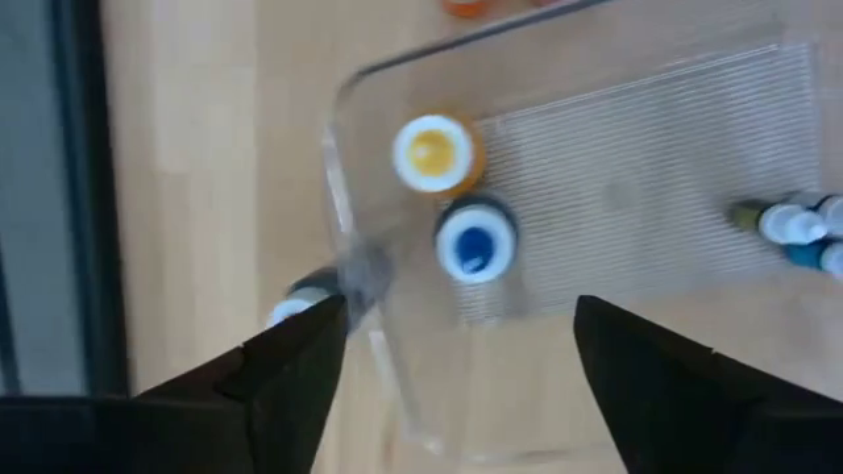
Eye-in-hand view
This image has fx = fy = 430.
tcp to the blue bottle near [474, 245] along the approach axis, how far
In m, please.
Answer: About 0.051 meters.
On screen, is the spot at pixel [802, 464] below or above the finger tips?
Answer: Below.
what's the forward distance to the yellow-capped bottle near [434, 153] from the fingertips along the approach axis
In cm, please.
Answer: About 5.5 centimeters.
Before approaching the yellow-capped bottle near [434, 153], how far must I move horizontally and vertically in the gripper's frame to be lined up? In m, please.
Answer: Left by 0.007 meters; up by 0.033 meters.
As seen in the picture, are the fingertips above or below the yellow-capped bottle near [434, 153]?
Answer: Below.
